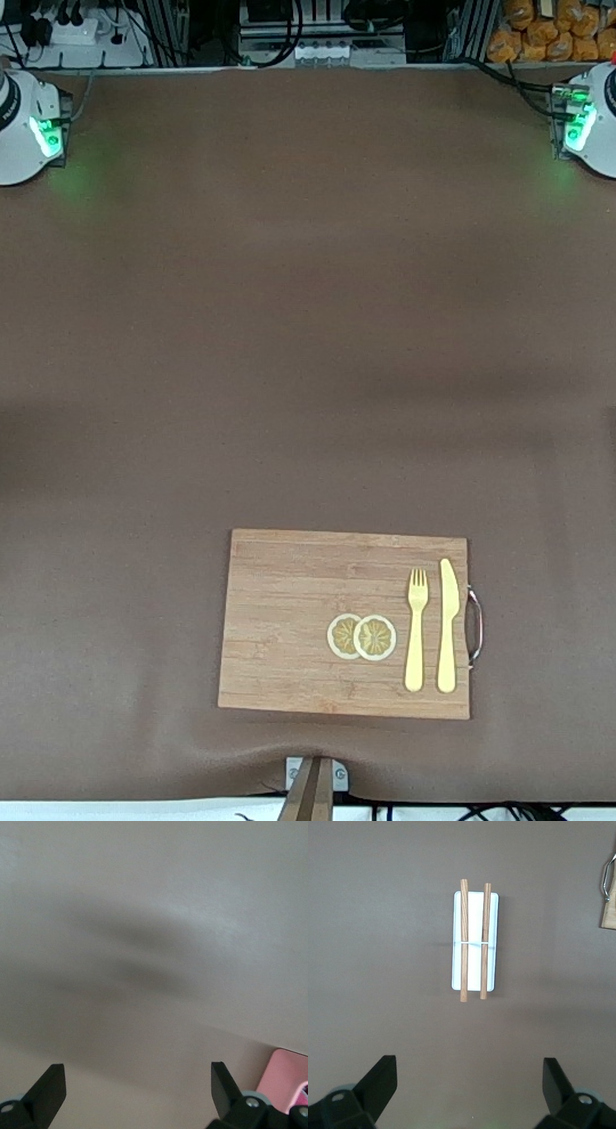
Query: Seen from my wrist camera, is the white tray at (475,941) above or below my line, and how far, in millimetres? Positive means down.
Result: -109
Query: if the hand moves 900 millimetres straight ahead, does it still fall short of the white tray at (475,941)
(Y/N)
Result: N
